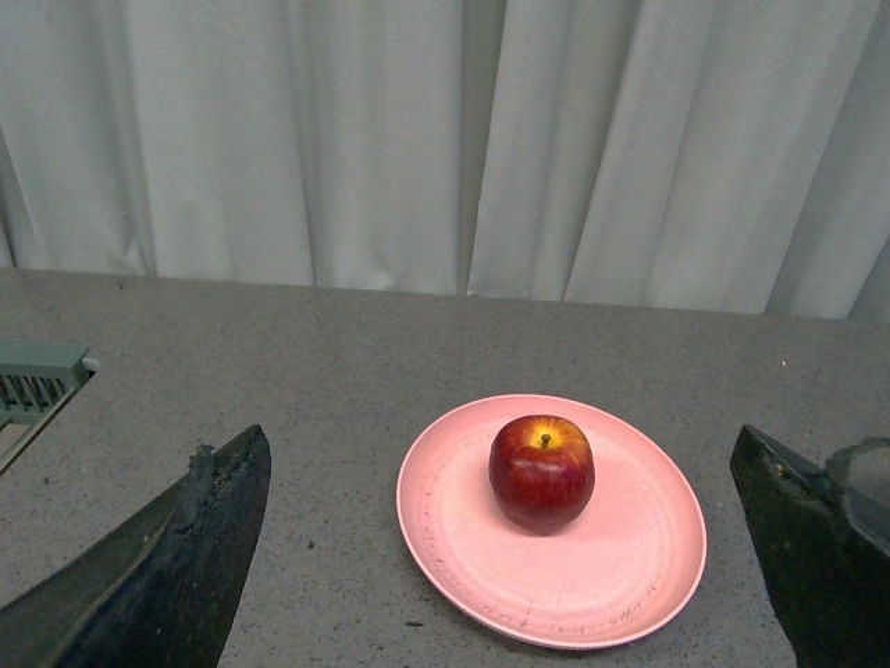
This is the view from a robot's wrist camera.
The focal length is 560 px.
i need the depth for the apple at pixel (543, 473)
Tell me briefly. It's roughly 14.8 inches from the lens.
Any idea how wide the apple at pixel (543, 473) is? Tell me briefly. I'd estimate 2.9 inches.
